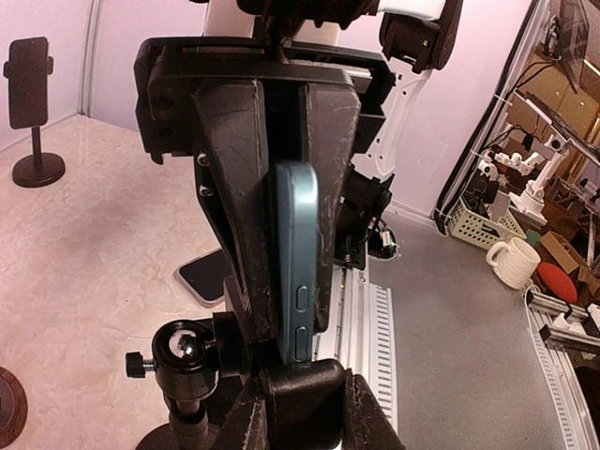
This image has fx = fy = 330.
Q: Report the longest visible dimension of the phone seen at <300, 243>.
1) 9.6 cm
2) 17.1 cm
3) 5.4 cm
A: 3
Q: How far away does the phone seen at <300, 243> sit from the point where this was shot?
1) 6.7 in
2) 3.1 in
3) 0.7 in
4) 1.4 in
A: 2
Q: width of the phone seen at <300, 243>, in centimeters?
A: 1.0 cm.
